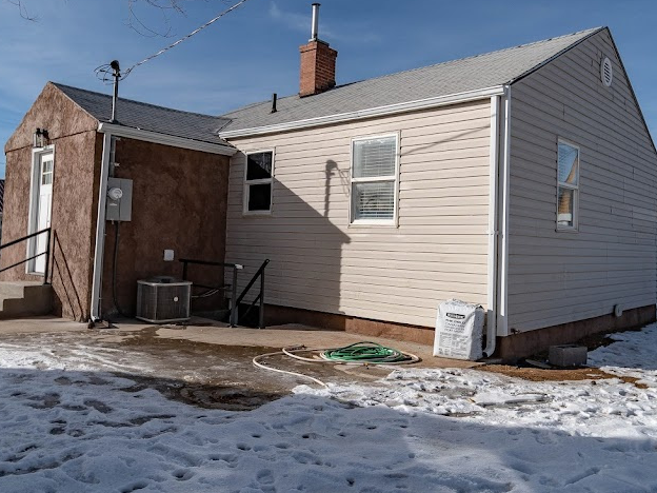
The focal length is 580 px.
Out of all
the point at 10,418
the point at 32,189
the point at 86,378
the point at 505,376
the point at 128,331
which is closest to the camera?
the point at 10,418

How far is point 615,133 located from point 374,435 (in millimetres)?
8889

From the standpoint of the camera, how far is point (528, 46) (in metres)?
10.0

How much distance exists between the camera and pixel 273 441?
13.2ft

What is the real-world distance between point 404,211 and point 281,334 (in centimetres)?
260

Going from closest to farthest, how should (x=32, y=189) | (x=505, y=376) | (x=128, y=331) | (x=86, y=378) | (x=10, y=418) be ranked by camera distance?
(x=10, y=418) → (x=86, y=378) → (x=505, y=376) → (x=128, y=331) → (x=32, y=189)

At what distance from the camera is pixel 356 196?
919cm

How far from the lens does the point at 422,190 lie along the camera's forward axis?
27.3ft

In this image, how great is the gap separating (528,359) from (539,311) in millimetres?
896

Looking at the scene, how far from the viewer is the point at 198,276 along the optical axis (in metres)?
10.5

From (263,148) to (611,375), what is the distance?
6.64 meters

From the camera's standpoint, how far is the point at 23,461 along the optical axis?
3.46 metres

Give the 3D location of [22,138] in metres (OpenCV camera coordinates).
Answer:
(-5.96, -2.11, 11.15)

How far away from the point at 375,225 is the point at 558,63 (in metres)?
3.72

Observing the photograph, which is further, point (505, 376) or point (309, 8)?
point (309, 8)

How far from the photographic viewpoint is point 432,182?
823cm

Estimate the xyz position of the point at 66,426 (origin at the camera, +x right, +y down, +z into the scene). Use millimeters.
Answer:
(-1872, 1280, 4172)

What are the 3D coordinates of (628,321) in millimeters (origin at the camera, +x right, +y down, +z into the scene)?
(5783, 1444, 11342)

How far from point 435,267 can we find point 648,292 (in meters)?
6.67

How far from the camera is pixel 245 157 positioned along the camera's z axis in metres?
10.8

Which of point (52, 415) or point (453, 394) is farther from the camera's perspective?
point (453, 394)

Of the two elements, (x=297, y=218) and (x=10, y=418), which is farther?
(x=297, y=218)

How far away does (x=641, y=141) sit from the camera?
11.9 metres
